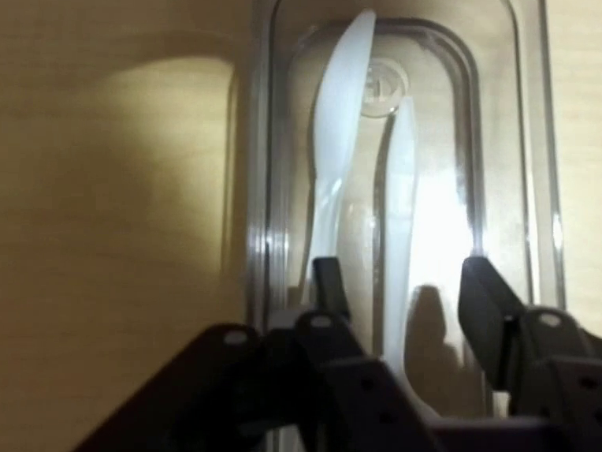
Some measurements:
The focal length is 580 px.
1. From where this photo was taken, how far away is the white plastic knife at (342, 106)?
0.202 m.
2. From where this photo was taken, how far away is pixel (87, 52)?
0.217 m.
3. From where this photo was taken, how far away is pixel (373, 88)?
0.209 m.
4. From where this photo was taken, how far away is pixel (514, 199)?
0.203 m.
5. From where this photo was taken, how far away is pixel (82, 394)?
0.194 m.
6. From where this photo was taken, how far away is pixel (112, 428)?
0.092 m.
